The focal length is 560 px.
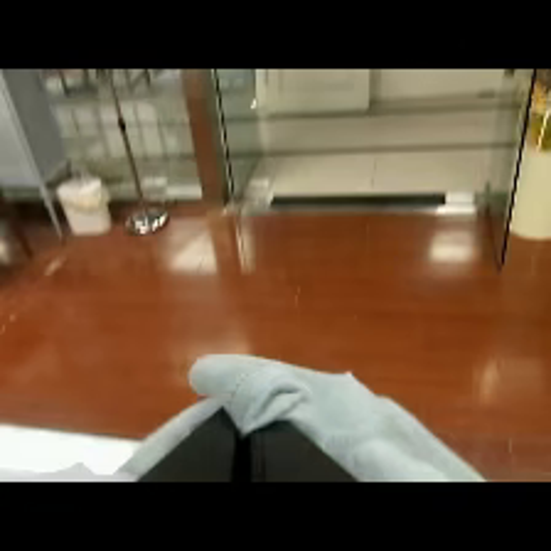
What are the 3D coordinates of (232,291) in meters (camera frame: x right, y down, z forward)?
(-0.027, -0.065, 2.400)

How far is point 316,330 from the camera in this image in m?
2.095

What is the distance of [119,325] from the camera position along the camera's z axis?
232.5 cm

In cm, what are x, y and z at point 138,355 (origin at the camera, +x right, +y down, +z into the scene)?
(-38.3, 18.7, 216.5)

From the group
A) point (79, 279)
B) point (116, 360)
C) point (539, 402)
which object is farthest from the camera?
point (79, 279)

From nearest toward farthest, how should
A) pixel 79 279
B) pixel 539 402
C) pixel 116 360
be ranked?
pixel 539 402
pixel 116 360
pixel 79 279

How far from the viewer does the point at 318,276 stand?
237.3 cm

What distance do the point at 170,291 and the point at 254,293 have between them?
1.246ft

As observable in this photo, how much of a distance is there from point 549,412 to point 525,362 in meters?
0.204

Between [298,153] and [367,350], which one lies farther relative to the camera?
[298,153]

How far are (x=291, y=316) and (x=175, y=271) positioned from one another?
2.166 ft

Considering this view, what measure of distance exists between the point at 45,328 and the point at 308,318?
1092 mm

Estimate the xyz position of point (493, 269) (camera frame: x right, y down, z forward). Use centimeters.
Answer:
(101.3, -14.9, 225.2)

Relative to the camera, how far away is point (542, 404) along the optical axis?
5.646 ft

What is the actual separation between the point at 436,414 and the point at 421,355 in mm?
268

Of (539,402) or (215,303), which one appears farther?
(215,303)

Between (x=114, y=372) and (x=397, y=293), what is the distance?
1.123m

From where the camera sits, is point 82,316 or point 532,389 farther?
point 82,316

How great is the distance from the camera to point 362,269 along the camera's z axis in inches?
92.79

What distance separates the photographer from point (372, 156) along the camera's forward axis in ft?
9.309

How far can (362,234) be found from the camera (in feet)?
8.454

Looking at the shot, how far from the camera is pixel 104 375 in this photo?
2096 mm

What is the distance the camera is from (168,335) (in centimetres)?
223.7
